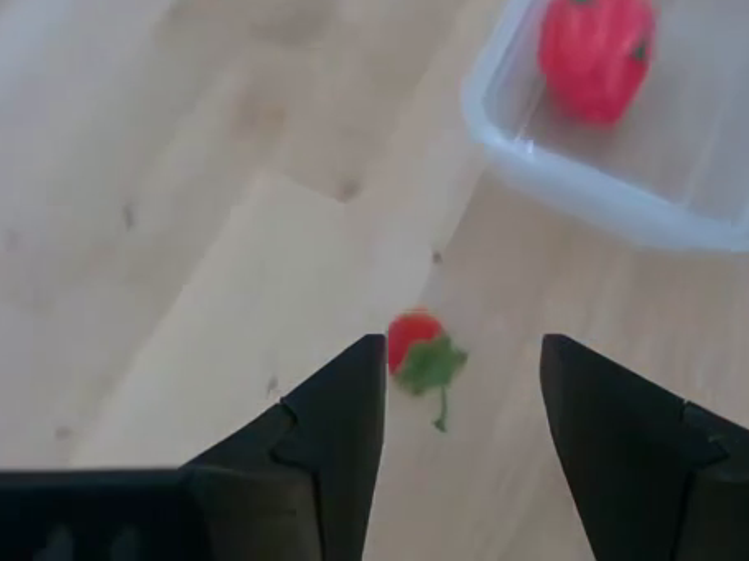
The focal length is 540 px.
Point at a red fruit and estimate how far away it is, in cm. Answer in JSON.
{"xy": [600, 20], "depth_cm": 20.7}
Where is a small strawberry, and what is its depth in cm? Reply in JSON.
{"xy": [423, 357], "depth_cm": 19.7}
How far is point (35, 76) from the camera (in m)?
0.26
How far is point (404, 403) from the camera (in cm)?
20.7
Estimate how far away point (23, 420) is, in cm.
20.7
